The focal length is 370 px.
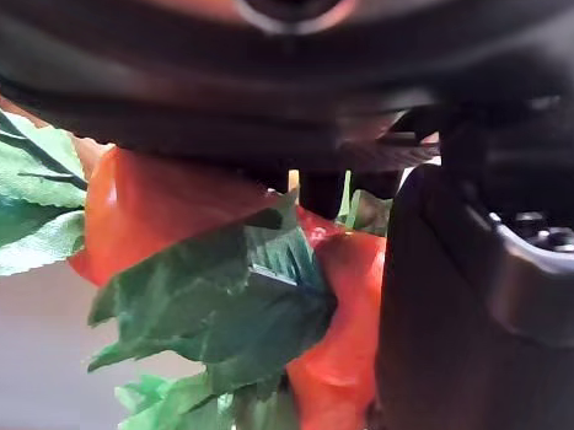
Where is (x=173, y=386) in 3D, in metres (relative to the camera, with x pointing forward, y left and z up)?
(0.137, 0.043, -0.066)

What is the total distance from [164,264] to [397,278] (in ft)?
0.157

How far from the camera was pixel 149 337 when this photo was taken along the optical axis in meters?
0.078

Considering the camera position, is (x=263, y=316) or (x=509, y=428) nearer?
(x=509, y=428)

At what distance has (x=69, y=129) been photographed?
6.2 cm

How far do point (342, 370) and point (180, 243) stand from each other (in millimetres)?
48

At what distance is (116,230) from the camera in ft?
0.261

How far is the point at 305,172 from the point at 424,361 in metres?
0.061

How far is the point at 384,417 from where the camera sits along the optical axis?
71 millimetres

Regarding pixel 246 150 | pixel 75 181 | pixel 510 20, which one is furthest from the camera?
pixel 75 181

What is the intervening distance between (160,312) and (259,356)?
25 mm

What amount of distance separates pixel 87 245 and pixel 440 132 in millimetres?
78

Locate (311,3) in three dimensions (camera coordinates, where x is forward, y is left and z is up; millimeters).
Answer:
(44, -3, 25)

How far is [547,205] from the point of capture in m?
0.054

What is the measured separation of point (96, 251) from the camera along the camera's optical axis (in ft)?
0.269

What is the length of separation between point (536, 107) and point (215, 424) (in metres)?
0.138

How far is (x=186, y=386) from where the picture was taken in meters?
0.129

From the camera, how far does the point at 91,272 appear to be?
85mm

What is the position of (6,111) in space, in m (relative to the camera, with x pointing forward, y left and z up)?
(0.098, 0.073, 0.027)

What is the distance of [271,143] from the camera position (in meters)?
0.062

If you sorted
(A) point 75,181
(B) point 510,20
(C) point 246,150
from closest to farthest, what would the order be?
1. (B) point 510,20
2. (C) point 246,150
3. (A) point 75,181

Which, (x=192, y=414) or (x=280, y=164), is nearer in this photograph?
(x=280, y=164)

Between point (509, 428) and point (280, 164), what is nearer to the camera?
point (509, 428)
